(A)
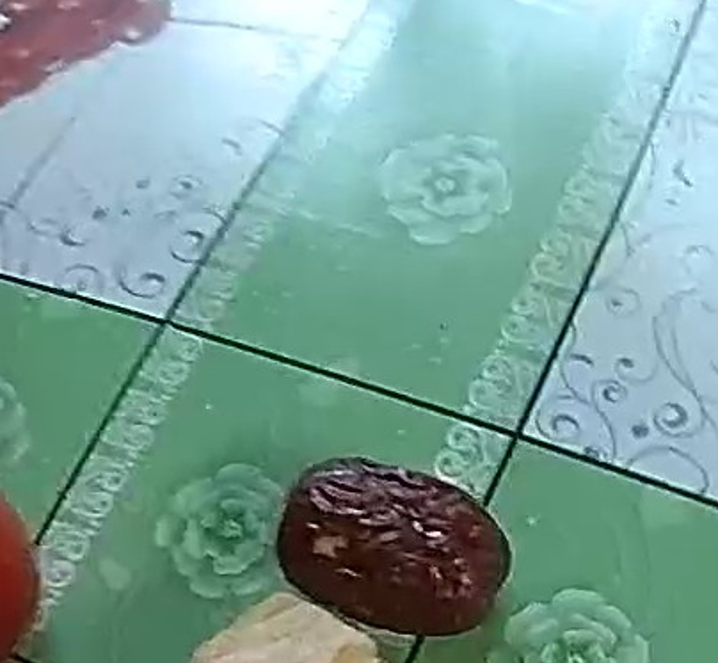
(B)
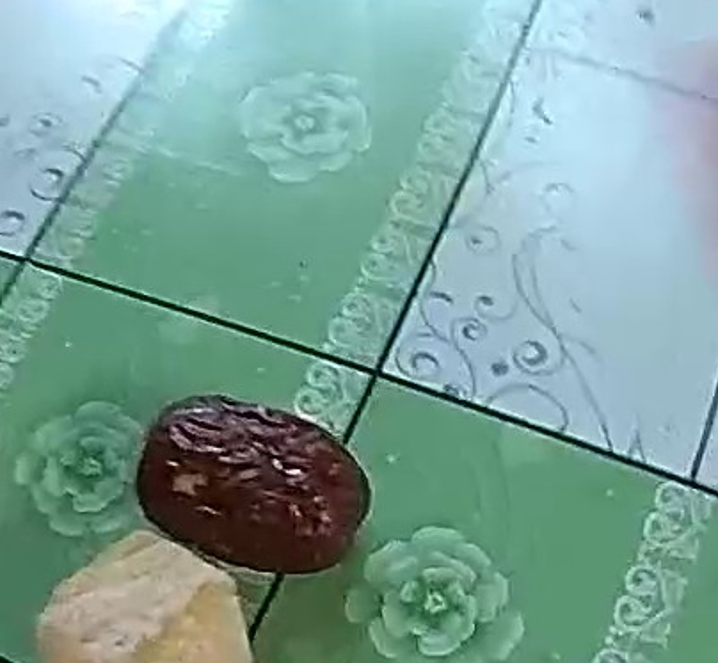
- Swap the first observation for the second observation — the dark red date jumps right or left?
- Left.
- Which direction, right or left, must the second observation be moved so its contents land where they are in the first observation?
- Right.
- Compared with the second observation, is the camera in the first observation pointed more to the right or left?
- Left.
